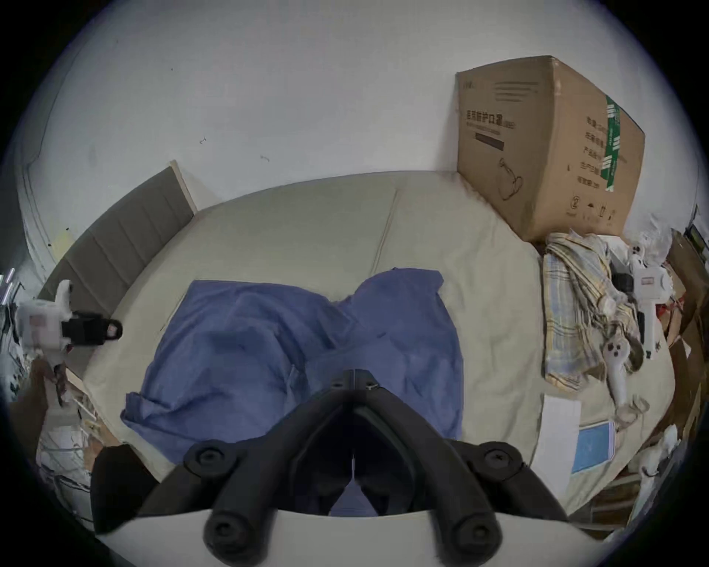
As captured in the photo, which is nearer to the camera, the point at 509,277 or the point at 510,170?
the point at 509,277

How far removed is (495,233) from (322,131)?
0.808m

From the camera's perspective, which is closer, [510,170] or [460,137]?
[510,170]

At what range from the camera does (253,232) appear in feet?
2.016

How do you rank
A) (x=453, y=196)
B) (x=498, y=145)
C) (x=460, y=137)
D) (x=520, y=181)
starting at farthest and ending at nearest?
(x=460, y=137)
(x=453, y=196)
(x=498, y=145)
(x=520, y=181)

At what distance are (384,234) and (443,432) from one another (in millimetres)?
427

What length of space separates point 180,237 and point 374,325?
1.035 meters

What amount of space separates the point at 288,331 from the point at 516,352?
0.362m

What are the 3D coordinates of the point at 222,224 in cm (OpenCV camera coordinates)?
(-55.1, -24.9, 74.0)

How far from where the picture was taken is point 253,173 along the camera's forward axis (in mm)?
910

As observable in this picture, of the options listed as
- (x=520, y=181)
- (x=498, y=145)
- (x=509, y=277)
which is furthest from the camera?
(x=498, y=145)

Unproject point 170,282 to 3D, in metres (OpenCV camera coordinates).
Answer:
(-0.595, -0.006, 0.507)

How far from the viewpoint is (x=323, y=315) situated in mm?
331

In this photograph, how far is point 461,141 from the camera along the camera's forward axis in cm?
72.0

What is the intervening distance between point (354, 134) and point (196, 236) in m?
0.816

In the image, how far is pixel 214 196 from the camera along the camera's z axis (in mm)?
989

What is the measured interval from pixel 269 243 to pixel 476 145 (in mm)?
813

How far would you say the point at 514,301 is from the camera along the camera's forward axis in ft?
1.026

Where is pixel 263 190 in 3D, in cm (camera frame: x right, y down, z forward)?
(-47.5, -49.1, 96.2)

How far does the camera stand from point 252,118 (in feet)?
2.301

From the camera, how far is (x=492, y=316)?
0.988 feet

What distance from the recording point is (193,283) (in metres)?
0.476

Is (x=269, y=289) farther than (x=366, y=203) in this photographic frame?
No
